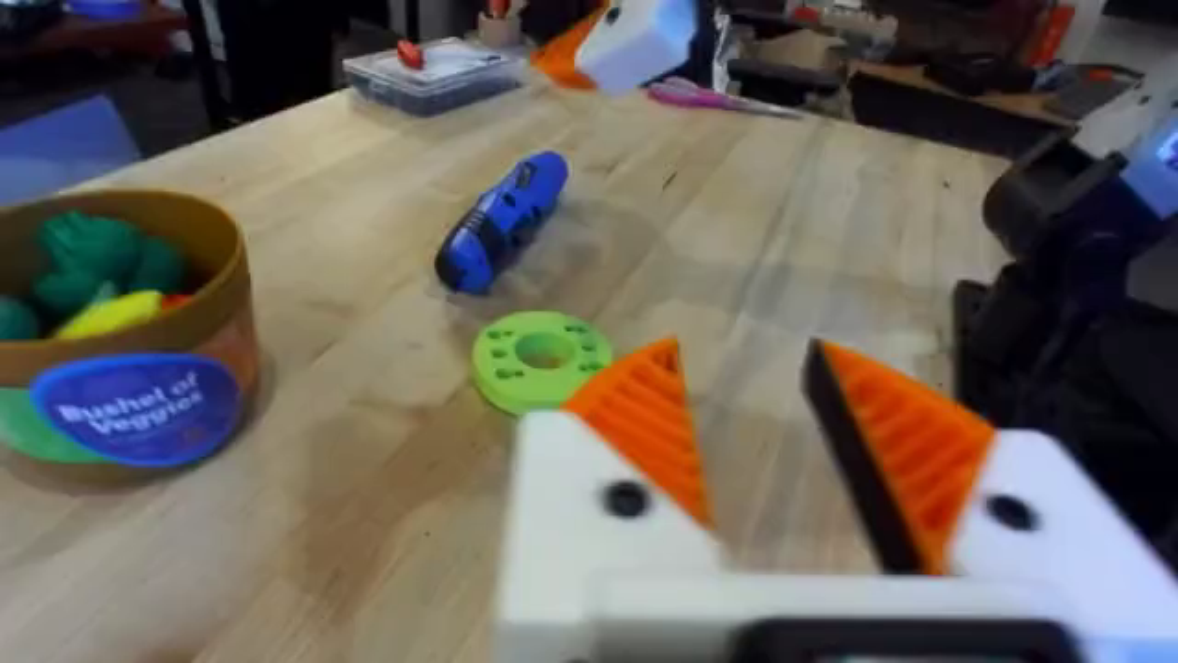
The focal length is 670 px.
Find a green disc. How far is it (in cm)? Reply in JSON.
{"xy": [543, 356], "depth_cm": 43.5}
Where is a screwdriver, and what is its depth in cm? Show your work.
Location: (501, 220)
Opposite edges: (478, 199), (529, 242)
Span in the image = sqrt((529 - 478)^2 + (242 - 199)^2) = 67 px
Real span ≈ 5.1 cm
Distance = focal length * real span / span in the image = 670 * 5.1 / 67 = 51.0 cm
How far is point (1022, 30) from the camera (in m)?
1.860
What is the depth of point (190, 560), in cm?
30.1
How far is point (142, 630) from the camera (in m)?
0.274
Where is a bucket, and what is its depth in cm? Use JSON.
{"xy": [126, 341], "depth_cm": 27.7}
